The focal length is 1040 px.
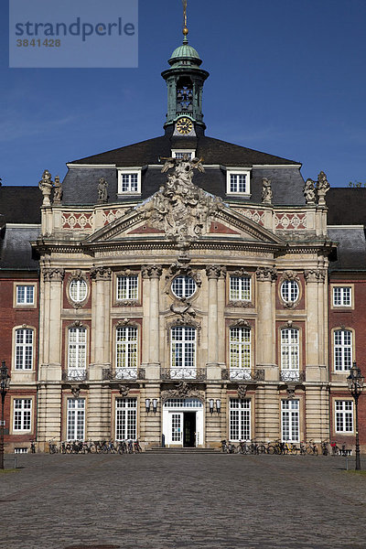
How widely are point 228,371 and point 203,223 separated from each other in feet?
32.9

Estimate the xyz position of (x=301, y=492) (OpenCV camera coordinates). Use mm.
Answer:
(3847, 7086, 33875)

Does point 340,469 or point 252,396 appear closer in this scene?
point 340,469

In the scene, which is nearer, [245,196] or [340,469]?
[340,469]

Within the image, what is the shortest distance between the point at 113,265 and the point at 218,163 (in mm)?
10818

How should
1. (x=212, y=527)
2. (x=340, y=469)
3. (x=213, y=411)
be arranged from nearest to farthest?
(x=212, y=527)
(x=340, y=469)
(x=213, y=411)

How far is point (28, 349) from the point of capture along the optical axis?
73562mm

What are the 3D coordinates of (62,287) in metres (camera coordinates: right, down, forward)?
(-8.35, 0.92, 72.38)

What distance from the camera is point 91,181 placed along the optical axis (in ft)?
244

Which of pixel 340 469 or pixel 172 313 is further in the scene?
pixel 172 313

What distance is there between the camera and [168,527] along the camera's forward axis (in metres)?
23.6

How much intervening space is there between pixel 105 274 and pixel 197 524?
156ft

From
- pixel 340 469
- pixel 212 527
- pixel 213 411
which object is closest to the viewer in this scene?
pixel 212 527

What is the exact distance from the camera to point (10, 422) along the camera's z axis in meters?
72.6

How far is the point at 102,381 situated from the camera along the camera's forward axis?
229ft

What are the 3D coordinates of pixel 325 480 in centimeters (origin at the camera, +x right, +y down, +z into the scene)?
(546, 792, 4003)

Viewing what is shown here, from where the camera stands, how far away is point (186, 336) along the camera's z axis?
70000mm

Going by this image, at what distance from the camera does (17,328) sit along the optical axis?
73.7m

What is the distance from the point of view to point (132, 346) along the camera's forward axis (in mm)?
70250

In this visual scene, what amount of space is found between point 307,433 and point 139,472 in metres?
28.3

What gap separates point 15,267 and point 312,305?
2110cm

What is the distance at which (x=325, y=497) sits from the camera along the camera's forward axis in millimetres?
32125

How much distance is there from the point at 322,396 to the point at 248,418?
5423 millimetres
